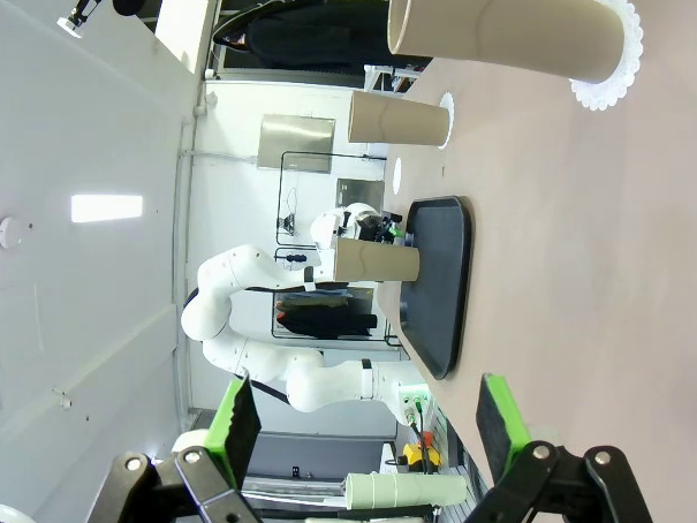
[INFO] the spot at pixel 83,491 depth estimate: 2.12 meters
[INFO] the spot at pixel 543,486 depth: 0.08 meters
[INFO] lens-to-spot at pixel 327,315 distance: 4.30 meters
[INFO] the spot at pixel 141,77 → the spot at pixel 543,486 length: 3.50 meters
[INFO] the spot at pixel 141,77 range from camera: 2.77 meters
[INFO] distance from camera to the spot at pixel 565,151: 0.31 meters
